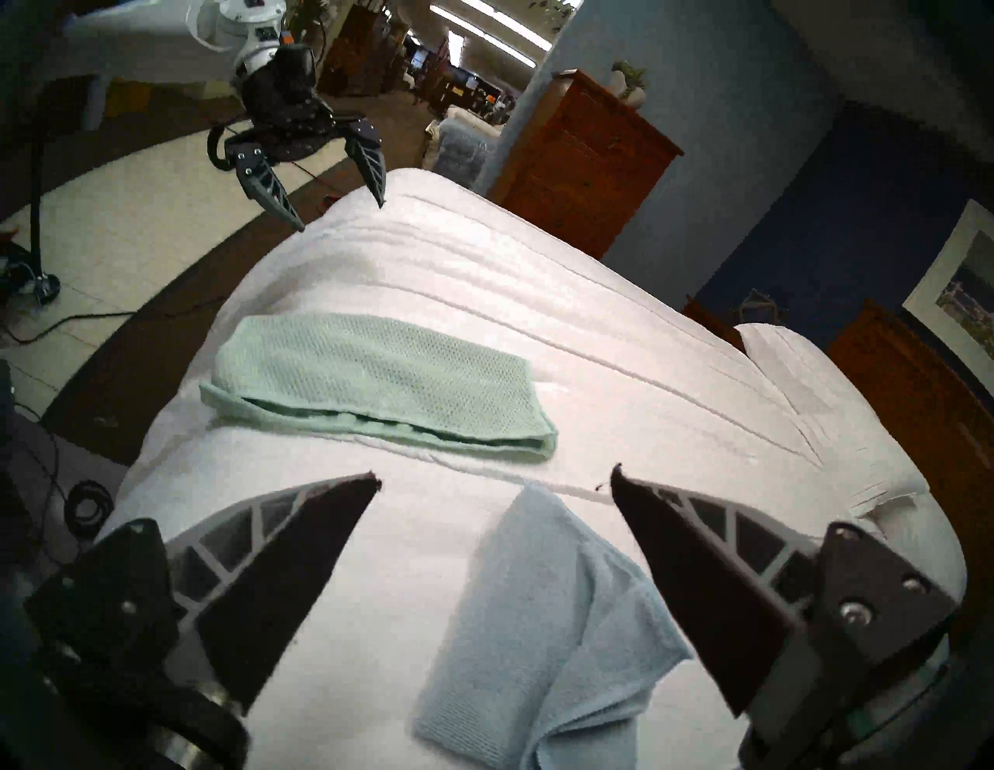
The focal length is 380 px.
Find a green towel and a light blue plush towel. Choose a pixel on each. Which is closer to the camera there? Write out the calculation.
Green towel: pixel (332, 373), depth ≈ 27.6 cm
Light blue plush towel: pixel (564, 637), depth ≈ 18.0 cm
Compare the depths: 18.0 < 27.6
Closer: light blue plush towel
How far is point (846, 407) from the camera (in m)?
0.975
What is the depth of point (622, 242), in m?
2.363
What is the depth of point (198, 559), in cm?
5.9
